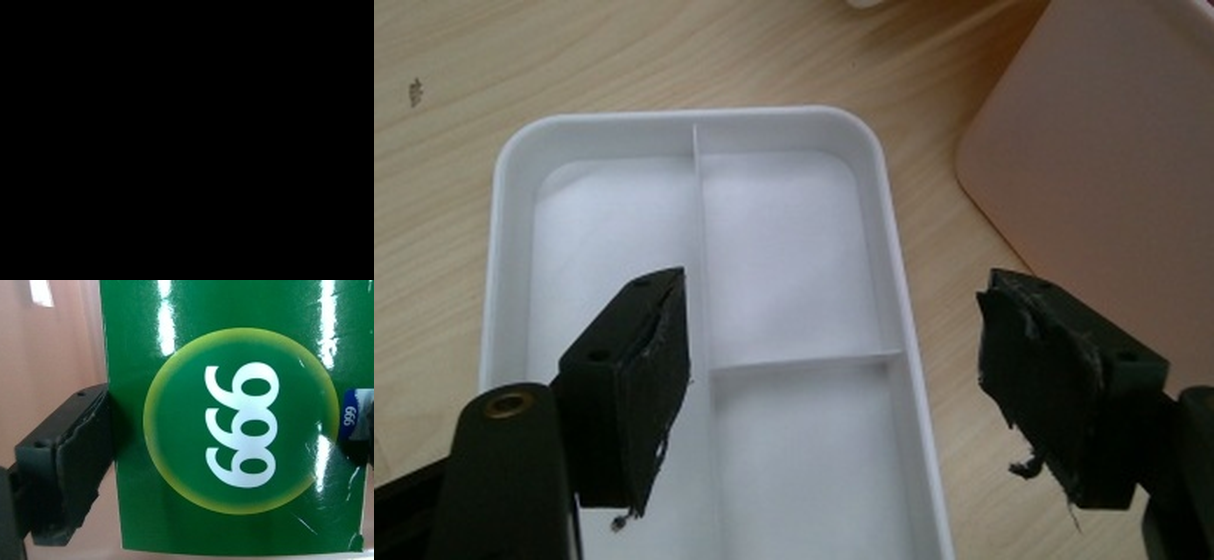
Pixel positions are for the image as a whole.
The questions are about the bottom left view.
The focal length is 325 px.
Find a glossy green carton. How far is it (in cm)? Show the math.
Location: (244, 352)
Opposite edges: (112, 412), (360, 406)
Size in pixels = sqrt((360 - 112)^2 + (412 - 406)^2) = 248 px
Actual size ≈ 6.7 cm
Distance = focal length * actual size / size in pixels = 325 * 6.7 / 248 = 8.8 cm
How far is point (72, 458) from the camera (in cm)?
6.9
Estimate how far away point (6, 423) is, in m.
0.220
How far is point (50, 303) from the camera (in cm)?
20.4
